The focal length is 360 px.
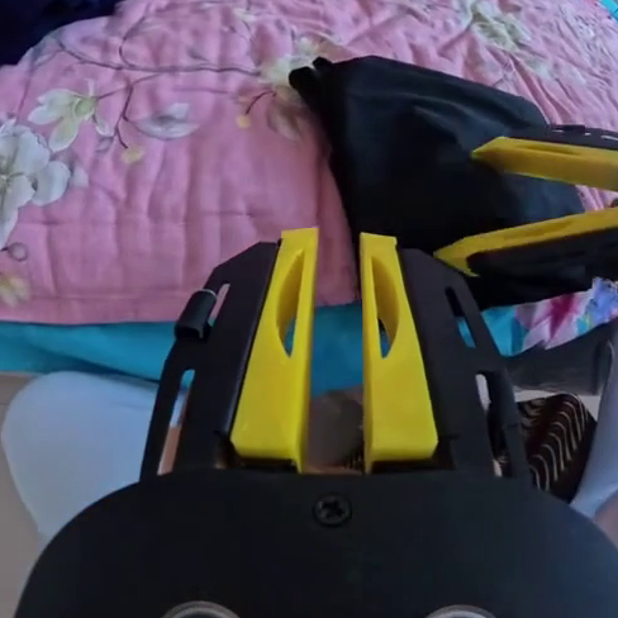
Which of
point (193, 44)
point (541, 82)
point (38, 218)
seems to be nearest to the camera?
point (38, 218)

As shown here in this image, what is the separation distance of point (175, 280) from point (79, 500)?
21.7 cm

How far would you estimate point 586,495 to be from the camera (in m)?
0.292

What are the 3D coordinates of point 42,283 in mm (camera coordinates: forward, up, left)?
(261, 10, 227)

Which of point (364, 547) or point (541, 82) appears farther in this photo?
point (541, 82)

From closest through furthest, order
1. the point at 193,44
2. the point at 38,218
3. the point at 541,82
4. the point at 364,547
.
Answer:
the point at 364,547
the point at 38,218
the point at 193,44
the point at 541,82

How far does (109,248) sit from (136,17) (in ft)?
1.085

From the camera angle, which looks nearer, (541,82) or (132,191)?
(132,191)

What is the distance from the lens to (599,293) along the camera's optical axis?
382 millimetres

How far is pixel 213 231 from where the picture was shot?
286 millimetres

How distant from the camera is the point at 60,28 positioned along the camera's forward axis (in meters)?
0.299

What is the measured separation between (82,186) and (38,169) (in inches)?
2.12

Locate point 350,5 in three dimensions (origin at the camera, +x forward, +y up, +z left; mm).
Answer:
(397, 439, -51)

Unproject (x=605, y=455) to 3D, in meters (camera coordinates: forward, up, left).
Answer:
(0.300, -0.184, -0.316)

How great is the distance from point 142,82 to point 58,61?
0.407ft

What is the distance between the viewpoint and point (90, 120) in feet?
0.912

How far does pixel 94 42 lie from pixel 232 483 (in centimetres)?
47.6

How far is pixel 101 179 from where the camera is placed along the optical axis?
0.894 feet

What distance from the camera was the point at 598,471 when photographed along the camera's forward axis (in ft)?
0.977

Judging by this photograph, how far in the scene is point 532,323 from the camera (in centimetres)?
36.0

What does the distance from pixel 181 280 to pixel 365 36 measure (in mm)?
386

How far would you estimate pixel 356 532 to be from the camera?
0.169 feet

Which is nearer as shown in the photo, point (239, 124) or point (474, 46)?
point (239, 124)
